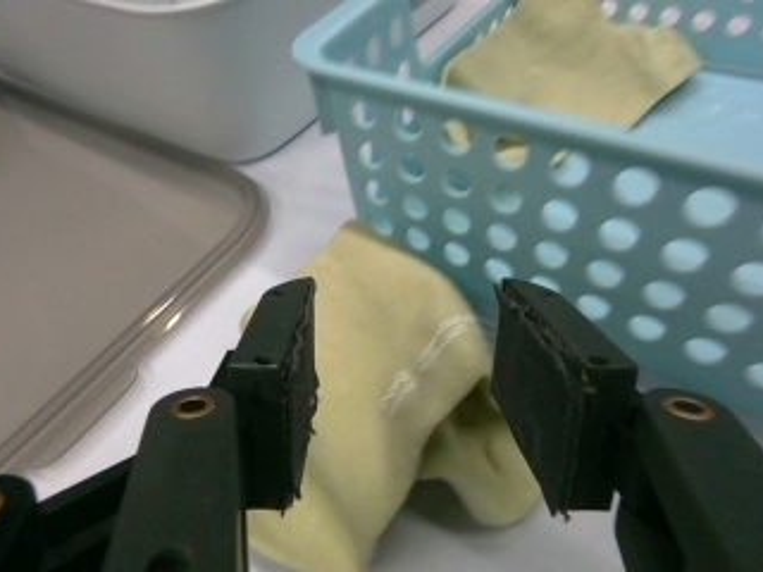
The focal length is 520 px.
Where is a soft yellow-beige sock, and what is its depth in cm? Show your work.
Pixel: (575, 65)
Endpoints: (487, 34), (679, 81)
Size in pixels = sqrt((679 - 487)**2 + (81 - 34)**2) = 198 px
Physical size ~ 8.9 cm
Depth = focal length * physical size / size in pixels = 520 * 8.9 / 198 = 23.4 cm
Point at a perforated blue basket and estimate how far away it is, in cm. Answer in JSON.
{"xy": [687, 220], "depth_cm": 11.3}
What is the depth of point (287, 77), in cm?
23.8
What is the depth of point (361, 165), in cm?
16.8
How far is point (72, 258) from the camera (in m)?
0.227
